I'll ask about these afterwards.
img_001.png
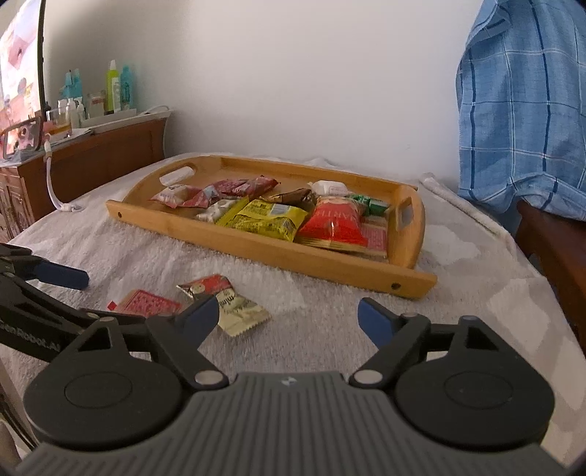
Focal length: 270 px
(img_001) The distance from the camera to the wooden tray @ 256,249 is 23.8 cm.
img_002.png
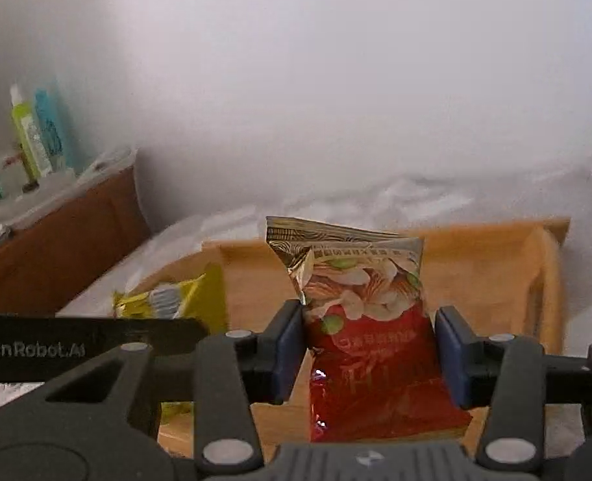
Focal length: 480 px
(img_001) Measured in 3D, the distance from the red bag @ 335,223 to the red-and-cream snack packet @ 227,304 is 11.8 cm.
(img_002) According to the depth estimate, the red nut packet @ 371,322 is 12.9 cm from the camera.
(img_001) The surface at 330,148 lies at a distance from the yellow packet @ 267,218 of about 46.5 cm.
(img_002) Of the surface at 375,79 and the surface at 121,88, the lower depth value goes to the surface at 375,79.
